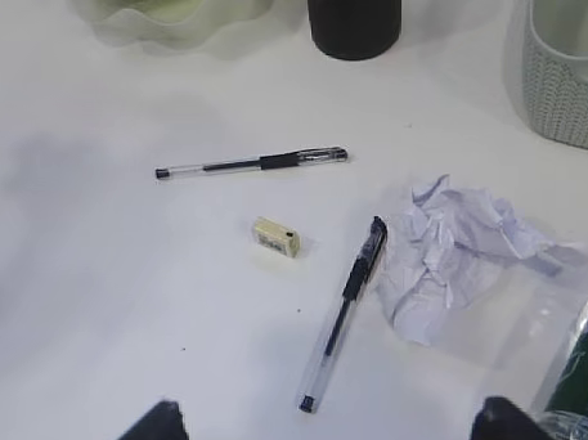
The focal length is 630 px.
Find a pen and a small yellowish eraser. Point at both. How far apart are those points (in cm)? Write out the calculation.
Pen: at (322, 367), depth ~ 41.5 cm
Small yellowish eraser: at (270, 234), depth ~ 44.3 cm
Gap in the image plane ~ 9.7 cm
Depth gap = 44.3 - 41.5 = 2.8 cm
Total distance = sqrt(gap in the image plane**2 + depth gap**2) = sqrt(9.7**2 + 2.8**2) = 10.1 cm
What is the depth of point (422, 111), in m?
0.511
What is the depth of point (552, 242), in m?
0.356
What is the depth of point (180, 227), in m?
0.477
